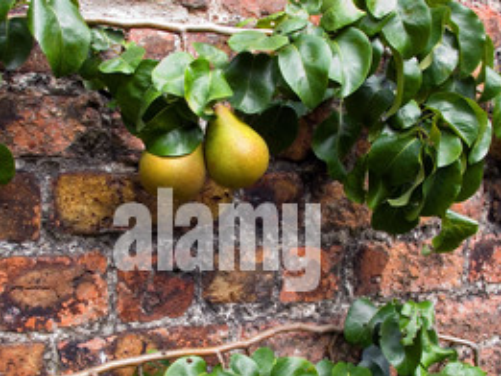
The camera's distance to the pear at 235,150 comes out to thirty-seven inches.
The camera sees the weathered brick at 2,294 at a depth of thirty-nine inches.
The branch at 158,357 lies at roughly forty inches from the camera.
